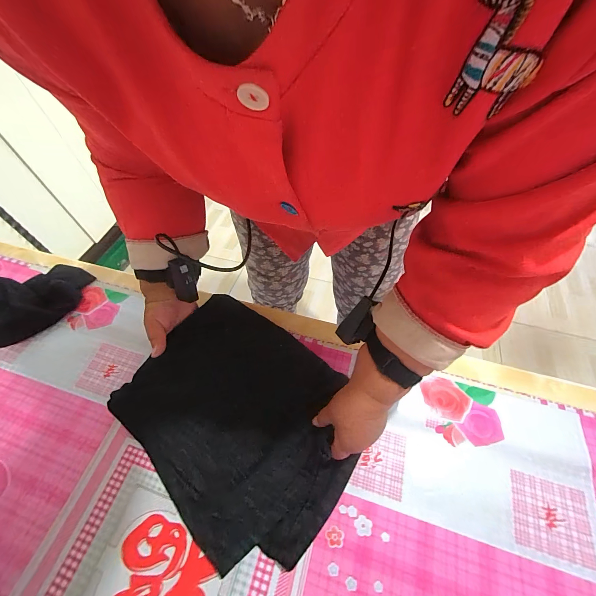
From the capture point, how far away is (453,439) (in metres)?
0.427

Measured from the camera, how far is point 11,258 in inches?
26.32

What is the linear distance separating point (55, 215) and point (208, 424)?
123.0 cm

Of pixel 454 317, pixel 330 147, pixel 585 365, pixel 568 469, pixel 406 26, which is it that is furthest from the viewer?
pixel 585 365

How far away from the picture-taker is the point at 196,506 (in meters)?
0.391

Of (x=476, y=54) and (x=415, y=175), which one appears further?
(x=415, y=175)

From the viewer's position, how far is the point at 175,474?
41.0cm

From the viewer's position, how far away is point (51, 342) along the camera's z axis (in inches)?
21.53

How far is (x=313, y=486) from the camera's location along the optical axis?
391 millimetres

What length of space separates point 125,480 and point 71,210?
1.238 meters

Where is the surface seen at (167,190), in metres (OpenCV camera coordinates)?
(-0.195, -0.161, 0.416)

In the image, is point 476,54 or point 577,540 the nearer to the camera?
point 476,54

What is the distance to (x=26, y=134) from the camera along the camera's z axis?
992 millimetres

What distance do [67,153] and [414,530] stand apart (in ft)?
5.281

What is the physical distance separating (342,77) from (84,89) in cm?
17.4

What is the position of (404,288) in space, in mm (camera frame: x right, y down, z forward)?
(117, -10, 306)

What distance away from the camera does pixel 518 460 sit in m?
0.406

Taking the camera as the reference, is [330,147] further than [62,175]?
No

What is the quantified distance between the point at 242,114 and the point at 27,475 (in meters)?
0.599

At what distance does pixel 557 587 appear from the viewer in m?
0.337

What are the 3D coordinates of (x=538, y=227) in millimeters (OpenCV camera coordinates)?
(173, -50, 200)

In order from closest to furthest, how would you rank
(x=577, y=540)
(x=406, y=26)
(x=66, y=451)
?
(x=406, y=26) < (x=577, y=540) < (x=66, y=451)

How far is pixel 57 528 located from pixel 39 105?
1.321m
